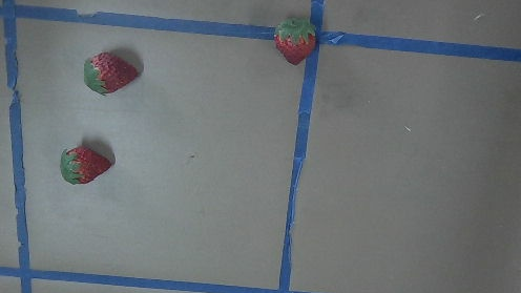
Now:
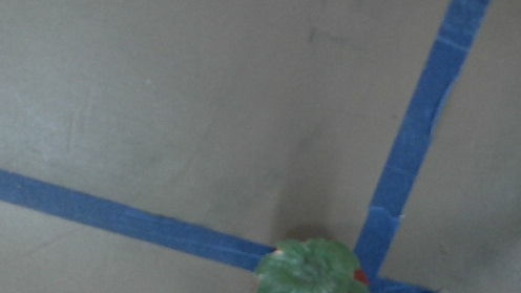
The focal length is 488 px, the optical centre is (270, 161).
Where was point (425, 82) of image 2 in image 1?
out of view
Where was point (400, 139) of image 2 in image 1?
out of view
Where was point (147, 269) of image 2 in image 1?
[233, 48]
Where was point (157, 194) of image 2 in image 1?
[232, 16]
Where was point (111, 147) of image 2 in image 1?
[213, 0]
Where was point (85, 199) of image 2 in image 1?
[206, 24]
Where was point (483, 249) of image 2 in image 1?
[358, 10]
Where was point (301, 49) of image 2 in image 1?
out of view
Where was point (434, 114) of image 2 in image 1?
out of view
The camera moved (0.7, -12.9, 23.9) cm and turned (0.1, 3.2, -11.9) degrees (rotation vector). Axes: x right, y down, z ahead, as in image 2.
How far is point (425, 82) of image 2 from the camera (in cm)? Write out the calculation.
Same point in image 1: out of view, so can't triangulate
Depth ≈ 13.2 cm
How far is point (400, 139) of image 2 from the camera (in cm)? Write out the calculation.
Same point in image 1: out of view, so can't triangulate
Depth ≈ 13.7 cm
